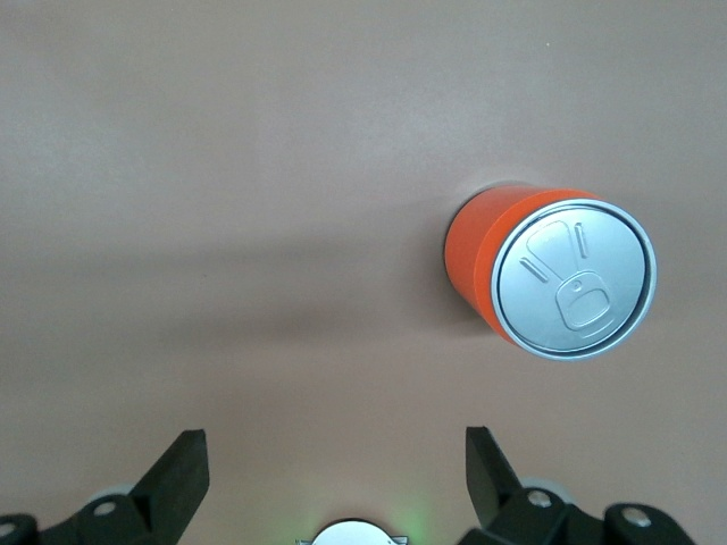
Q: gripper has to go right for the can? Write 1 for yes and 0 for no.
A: 1
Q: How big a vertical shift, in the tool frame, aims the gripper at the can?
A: Up by 0.039 meters.
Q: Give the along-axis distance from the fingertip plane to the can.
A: 0.266 meters.
